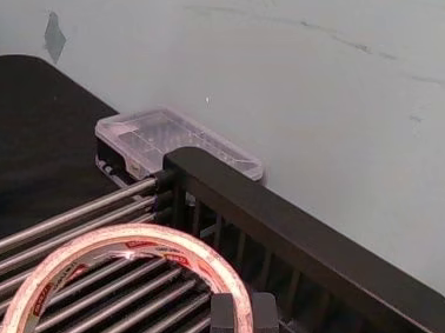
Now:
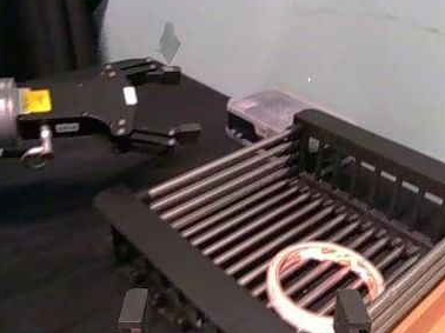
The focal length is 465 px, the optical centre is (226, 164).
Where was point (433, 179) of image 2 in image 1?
[346, 280]
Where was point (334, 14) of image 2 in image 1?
[236, 15]
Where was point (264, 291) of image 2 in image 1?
out of view
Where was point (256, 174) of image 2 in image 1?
hidden
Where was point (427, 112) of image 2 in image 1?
[350, 159]
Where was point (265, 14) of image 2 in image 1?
[155, 9]
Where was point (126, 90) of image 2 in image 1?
out of view
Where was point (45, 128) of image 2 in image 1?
out of view
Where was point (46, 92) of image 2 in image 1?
out of view
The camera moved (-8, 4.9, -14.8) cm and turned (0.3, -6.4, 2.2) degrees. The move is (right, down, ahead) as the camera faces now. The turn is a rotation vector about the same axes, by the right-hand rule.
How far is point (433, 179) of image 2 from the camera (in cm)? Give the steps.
Same point in image 1: (346, 280)
Lens distortion: small
Without the rotation = (346, 280) rotated by (-0.3, 6.4, -2.2) degrees = (408, 281)
Shift in y = 281 − 179 = 102 px
Pixels from centre = 281 − 164 = 117 px
Depth = (focal length × move down − pixels from centre × move ahead) / shift = (465 × 4.9 − 117 × (-14.8)) / 102 = (2278.5 − (-1731.6)) / 102 = 4010.1 / 102 = 39.3 cm
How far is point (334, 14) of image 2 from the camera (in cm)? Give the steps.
Same point in image 1: (236, 15)
Lens distortion: small
Without the rotation = (236, 15) rotated by (-0.3, 6.4, -2.2) degrees = (282, 15)
Shift in x = 282 − 334 = -52 px
Pixels from centre = 282 − 226 = 56 px
Depth = (focal length × move right − pixels from centre × move ahead) / shift = (465 × (-8) − 56 × (-14.8)) / (-52) = (-3720 − (-828.8)) / (-52) = -2891.2 / (-52) = 55.6 cm
